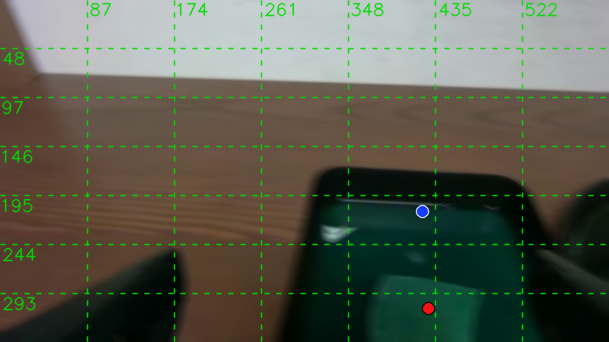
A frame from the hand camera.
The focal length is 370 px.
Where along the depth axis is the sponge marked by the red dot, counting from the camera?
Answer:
9.2 inches
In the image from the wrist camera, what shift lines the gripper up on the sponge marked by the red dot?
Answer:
right by 1.8 inches, then down by 5.0 inches
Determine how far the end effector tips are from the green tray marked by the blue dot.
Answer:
10.3 inches
